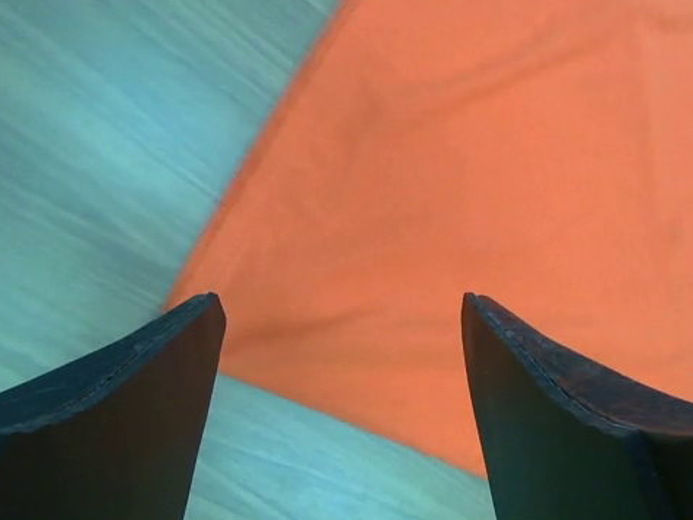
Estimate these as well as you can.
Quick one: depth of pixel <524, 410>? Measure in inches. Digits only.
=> 3.7
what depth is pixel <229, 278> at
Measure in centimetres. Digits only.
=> 29.4
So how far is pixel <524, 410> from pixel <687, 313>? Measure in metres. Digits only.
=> 0.370
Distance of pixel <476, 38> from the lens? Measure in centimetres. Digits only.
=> 32.2
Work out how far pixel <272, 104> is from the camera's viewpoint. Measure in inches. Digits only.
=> 11.5
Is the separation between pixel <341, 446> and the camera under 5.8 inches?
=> No
